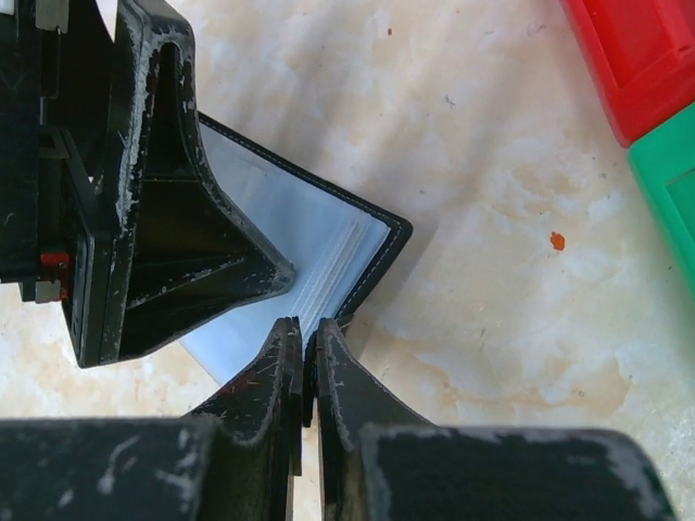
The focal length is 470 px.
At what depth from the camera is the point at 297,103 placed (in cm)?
23.4

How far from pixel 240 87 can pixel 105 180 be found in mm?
153

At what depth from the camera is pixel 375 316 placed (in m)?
0.202

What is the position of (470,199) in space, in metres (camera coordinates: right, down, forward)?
(0.050, -0.025, 0.193)

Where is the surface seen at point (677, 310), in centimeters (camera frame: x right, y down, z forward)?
(10.9, 1.7, 16.0)

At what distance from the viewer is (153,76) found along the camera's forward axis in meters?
0.096

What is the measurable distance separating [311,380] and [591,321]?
0.111 meters

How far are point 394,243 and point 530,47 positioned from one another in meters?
0.096

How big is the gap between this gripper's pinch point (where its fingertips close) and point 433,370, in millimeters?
66

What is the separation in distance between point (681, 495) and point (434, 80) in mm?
176

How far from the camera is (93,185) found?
0.426 ft

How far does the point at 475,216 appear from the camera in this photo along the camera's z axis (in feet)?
0.628

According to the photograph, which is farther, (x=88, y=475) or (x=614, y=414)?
(x=614, y=414)

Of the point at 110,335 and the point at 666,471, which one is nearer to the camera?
the point at 110,335

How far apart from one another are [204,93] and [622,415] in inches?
9.77

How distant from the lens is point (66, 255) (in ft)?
0.464

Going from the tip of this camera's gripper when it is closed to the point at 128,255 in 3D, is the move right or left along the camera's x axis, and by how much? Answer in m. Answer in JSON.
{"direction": "left", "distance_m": 0.045}

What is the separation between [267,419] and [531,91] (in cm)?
17.1

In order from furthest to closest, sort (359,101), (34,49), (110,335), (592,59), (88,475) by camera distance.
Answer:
(359,101) > (592,59) > (110,335) > (34,49) > (88,475)

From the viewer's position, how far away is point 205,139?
243 millimetres

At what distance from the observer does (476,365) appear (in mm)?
183

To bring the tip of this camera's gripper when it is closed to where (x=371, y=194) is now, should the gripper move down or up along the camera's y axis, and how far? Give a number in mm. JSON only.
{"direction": "up", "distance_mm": 51}

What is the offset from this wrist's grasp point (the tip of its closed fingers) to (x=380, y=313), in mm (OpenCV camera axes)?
(26, 1, 53)

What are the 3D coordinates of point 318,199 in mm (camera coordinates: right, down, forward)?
(-13, -27, 204)

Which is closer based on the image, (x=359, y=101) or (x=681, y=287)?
(x=681, y=287)

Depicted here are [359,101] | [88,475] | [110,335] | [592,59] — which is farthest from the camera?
[359,101]

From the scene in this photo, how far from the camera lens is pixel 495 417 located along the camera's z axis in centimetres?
17.8
